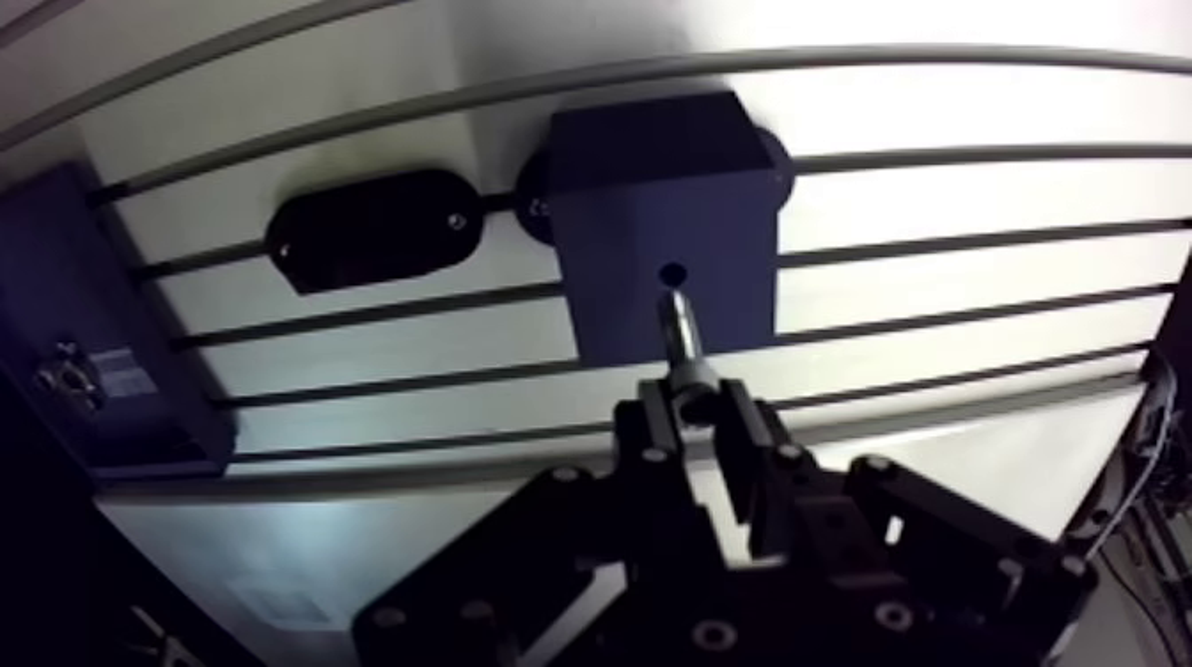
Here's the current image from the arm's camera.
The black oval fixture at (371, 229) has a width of 5 cm.
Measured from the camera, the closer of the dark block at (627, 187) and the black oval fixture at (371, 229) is the dark block.
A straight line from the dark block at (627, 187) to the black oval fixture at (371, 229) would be 13 cm long.
